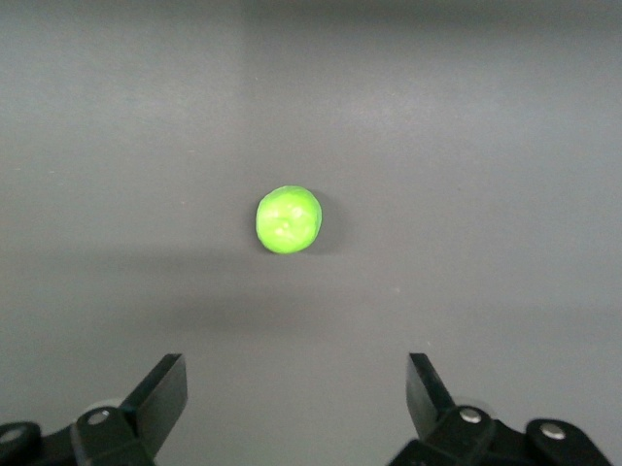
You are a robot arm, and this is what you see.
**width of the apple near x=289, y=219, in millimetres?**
About 72 millimetres.

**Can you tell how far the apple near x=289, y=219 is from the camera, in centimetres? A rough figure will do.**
Around 39 centimetres.

